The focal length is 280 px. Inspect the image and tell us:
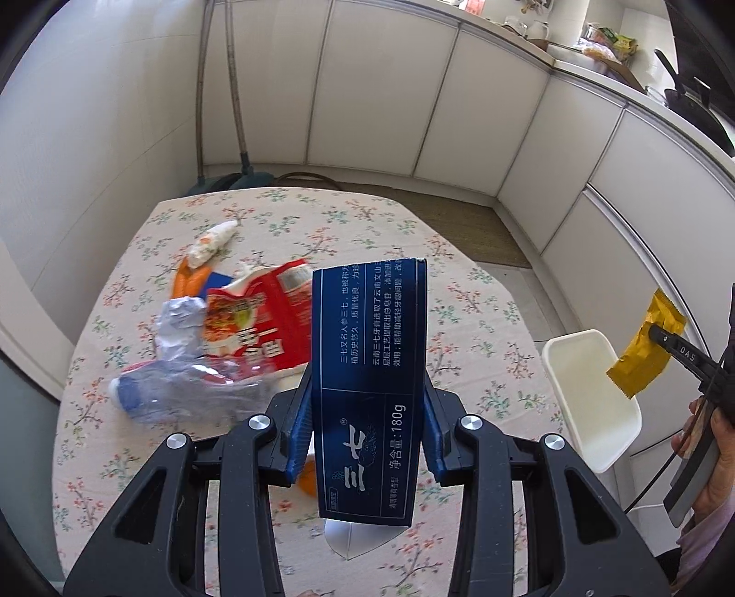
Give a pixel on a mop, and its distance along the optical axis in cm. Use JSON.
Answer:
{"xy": [241, 137], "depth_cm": 62.5}

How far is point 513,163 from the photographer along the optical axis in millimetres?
957

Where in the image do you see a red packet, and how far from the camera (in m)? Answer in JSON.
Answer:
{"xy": [257, 326], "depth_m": 0.225}

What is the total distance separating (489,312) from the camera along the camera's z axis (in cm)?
37.3

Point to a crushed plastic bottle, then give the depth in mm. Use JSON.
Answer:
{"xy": [183, 391], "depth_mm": 187}

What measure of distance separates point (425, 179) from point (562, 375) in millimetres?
852

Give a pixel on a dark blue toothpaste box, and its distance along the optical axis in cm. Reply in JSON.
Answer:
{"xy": [370, 367], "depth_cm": 9.5}

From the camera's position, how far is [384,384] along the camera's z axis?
9.4 centimetres

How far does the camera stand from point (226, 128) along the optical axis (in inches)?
29.33

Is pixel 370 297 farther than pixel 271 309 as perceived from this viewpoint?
No

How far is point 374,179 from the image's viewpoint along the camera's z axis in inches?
40.27

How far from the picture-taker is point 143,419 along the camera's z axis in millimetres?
190

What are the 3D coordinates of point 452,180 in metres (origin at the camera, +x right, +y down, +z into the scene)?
(0.341, -0.478, 1.028)

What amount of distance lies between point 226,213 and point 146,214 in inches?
14.84

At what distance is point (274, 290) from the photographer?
0.22m

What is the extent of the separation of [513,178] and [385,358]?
3.847 feet

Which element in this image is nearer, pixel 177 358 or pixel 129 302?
pixel 177 358

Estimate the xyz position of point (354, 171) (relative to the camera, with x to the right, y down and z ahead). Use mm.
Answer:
(-46, -482, 982)

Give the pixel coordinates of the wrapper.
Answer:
[646, 353]

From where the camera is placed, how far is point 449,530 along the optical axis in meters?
0.19

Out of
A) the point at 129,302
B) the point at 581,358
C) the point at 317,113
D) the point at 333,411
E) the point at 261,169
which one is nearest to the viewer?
the point at 333,411

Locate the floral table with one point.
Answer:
(115, 450)

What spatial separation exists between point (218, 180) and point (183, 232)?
1.697 feet
